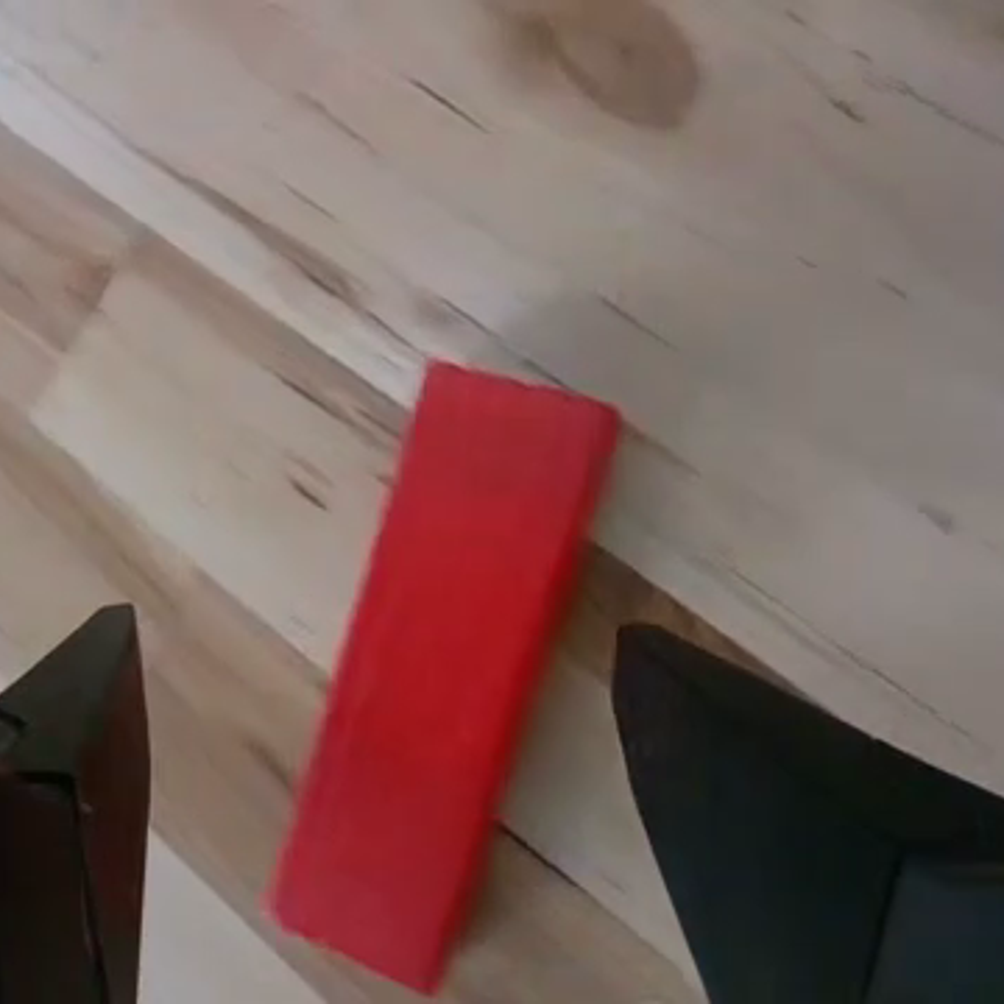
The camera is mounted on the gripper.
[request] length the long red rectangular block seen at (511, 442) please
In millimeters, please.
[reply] Probably 87 mm.
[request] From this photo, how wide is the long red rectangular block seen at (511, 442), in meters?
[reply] Close to 0.027 m.
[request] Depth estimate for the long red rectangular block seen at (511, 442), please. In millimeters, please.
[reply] The camera is 128 mm from the long red rectangular block seen at (511, 442).
